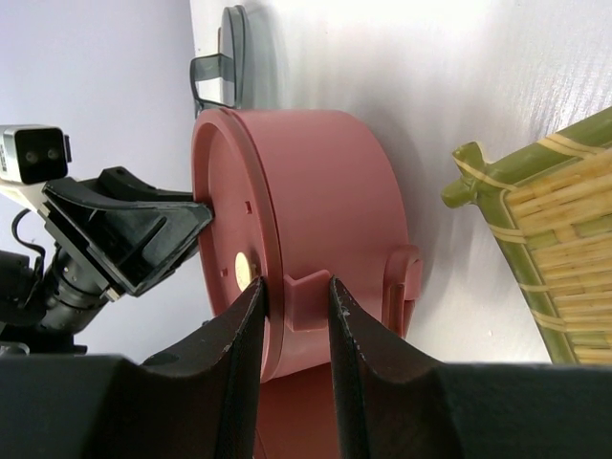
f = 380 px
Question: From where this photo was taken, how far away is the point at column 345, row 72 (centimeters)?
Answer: 22.5 cm

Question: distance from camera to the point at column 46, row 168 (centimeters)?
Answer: 29.0 cm

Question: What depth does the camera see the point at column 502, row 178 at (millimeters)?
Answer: 116 mm

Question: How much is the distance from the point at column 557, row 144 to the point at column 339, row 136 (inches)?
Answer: 3.5 in

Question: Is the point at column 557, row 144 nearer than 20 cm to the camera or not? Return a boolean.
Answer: true

